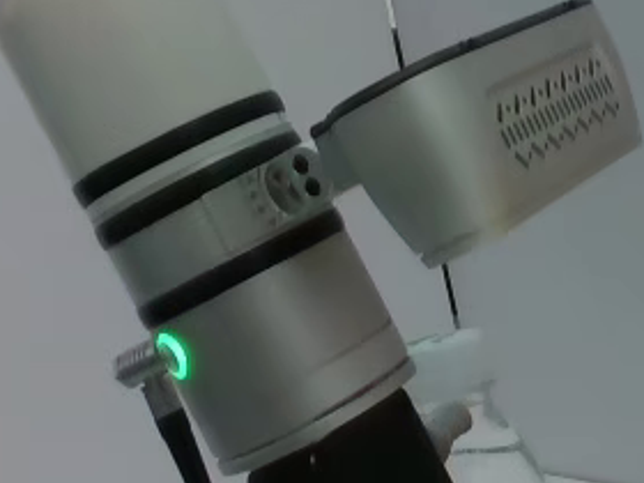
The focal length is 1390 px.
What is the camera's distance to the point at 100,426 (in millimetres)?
964

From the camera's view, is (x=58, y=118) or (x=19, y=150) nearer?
(x=58, y=118)

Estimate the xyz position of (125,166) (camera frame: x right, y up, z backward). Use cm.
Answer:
(-5.1, 2.0, -37.2)

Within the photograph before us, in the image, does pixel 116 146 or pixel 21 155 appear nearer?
pixel 116 146

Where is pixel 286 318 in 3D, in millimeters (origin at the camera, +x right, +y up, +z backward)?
(-9, -20, -367)

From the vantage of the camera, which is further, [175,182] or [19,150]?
[19,150]

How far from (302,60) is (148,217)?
653 mm

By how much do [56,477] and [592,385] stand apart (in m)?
0.356

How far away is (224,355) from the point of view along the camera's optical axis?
14.54 inches

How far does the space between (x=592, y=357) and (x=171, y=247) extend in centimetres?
58.9

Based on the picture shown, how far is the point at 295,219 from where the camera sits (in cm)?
37.1

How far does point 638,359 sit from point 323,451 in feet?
1.761

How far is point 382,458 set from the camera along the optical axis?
1.216 feet

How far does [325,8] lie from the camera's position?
3.342 ft

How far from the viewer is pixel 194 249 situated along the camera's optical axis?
36.8 cm

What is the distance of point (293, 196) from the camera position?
0.372m

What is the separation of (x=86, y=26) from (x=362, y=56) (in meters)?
0.667

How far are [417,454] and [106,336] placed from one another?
24.14 inches

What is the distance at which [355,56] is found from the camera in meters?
1.027

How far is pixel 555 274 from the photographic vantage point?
929 millimetres

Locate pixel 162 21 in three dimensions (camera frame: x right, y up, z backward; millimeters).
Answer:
(-42, 58, -374)
